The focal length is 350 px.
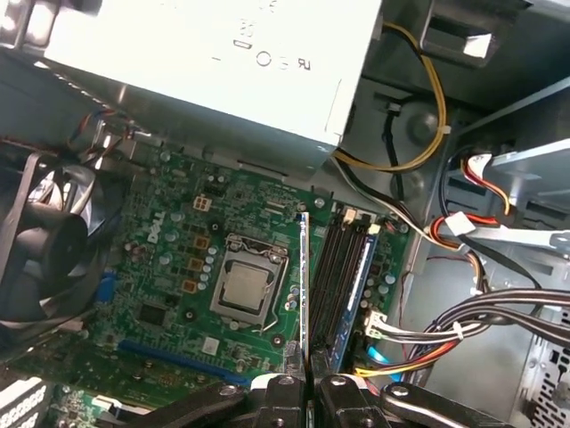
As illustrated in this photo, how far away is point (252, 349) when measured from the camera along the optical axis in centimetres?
29.2

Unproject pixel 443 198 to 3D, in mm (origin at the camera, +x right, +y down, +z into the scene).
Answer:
(107, -14, 236)

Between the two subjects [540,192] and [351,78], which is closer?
[351,78]

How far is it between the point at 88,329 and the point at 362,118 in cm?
29.2

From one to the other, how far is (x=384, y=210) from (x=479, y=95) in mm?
114

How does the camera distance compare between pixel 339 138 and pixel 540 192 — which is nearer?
pixel 339 138

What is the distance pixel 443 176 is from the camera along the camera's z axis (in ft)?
0.780

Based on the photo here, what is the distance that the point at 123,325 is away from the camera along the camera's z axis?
29.0 centimetres

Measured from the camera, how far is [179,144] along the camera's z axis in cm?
29.5

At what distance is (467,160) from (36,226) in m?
0.268

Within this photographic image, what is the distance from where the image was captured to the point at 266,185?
0.294 m

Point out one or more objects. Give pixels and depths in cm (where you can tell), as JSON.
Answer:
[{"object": "processor socket", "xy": [245, 291], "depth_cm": 28.6}, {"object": "power supply", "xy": [205, 53], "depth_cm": 14.8}, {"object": "ram", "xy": [306, 285]}, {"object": "blue strip", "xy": [361, 276], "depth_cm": 26.7}, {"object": "fan", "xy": [35, 249], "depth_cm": 17.2}]

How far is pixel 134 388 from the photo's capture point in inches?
9.12

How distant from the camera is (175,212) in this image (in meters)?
0.288

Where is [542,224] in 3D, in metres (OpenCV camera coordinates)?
(0.223, 0.005, 0.300)

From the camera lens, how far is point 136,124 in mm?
260

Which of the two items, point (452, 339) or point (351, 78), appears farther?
point (452, 339)

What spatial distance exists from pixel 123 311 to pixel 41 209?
0.139 metres
